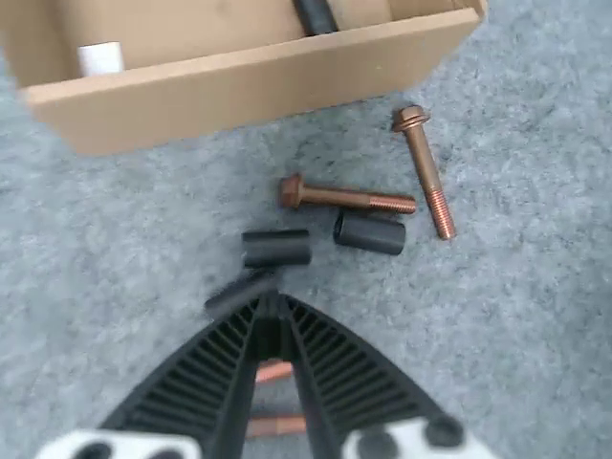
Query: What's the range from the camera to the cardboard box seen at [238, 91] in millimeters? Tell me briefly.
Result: About 190 millimetres from the camera.
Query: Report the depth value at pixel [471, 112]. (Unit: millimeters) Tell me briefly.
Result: 254 millimetres or so.
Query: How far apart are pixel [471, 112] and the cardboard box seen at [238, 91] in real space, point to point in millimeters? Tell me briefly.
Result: About 142 millimetres apart.
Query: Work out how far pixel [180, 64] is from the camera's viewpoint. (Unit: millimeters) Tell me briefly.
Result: Around 165 millimetres.
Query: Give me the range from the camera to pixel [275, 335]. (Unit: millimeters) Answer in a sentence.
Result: That's 116 millimetres.
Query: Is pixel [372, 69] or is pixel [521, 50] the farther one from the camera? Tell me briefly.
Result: Probably pixel [521, 50].
